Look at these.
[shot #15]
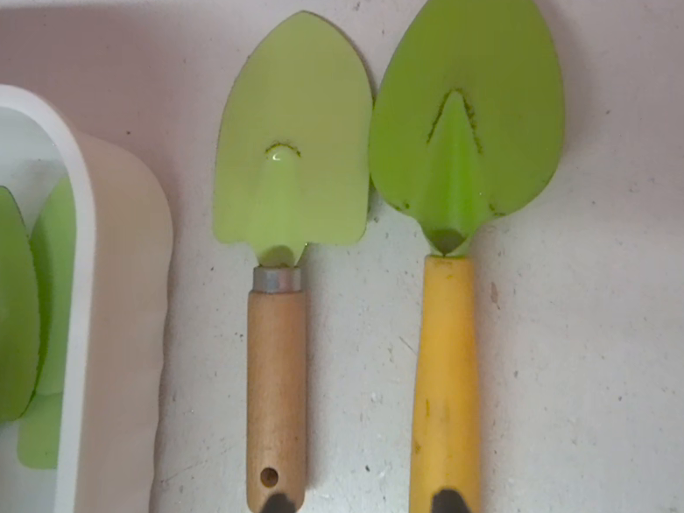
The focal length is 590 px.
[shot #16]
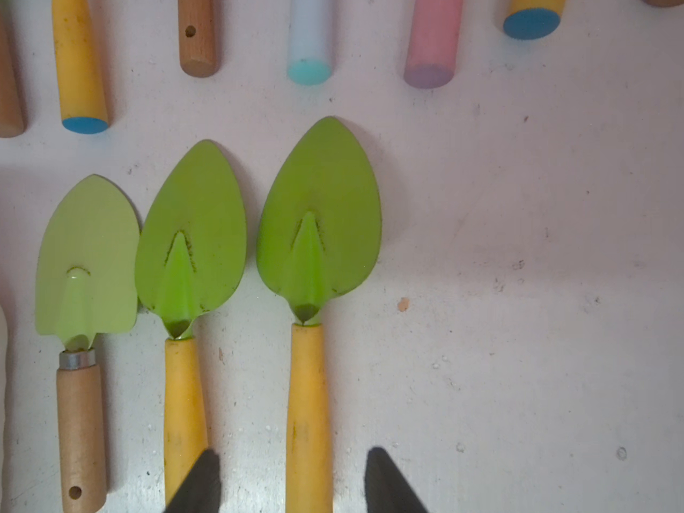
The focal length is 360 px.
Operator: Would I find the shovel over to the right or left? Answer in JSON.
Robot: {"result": "left"}
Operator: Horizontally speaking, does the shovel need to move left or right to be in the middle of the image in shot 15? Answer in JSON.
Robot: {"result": "left"}
